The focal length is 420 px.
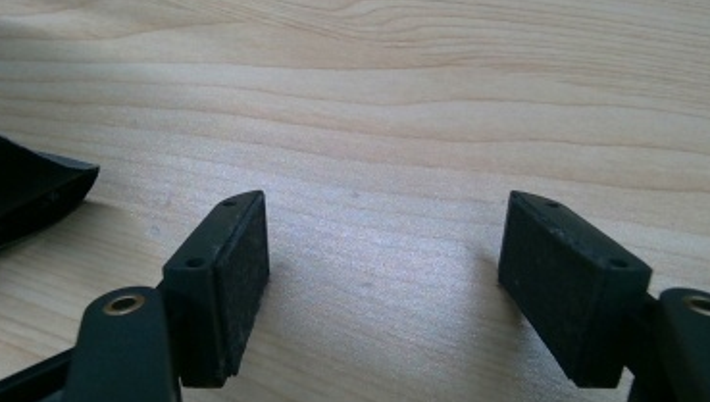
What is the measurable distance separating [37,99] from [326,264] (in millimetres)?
116

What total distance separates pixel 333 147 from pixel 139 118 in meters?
0.07

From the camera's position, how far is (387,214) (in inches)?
4.65

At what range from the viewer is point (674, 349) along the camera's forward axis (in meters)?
0.06

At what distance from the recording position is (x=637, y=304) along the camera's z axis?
0.06 metres

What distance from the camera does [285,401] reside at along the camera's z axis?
0.09 meters

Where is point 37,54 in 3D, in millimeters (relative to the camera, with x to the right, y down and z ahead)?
(-115, -53, 150)

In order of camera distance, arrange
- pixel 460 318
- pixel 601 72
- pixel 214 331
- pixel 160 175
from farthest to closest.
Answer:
pixel 601 72 → pixel 160 175 → pixel 460 318 → pixel 214 331

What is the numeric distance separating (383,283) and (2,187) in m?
0.10

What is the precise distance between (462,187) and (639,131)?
63 millimetres

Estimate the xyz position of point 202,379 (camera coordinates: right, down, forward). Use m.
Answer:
(-0.025, 0.030, 0.068)

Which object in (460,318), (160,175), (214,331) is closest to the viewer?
(214,331)

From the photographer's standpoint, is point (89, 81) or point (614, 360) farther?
point (89, 81)

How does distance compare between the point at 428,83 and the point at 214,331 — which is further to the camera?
the point at 428,83

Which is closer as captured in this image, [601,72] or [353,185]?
[353,185]

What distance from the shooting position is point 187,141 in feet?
0.43

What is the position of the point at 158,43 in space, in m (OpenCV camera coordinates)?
(-0.072, -0.058, 0.152)

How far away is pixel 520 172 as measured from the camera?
12.5cm

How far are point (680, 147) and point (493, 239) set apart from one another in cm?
7.1

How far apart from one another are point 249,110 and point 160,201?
0.132 feet

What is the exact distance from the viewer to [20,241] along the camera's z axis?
0.11 meters

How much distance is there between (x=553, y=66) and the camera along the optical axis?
14.6cm

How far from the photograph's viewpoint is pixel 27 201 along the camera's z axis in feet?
0.34
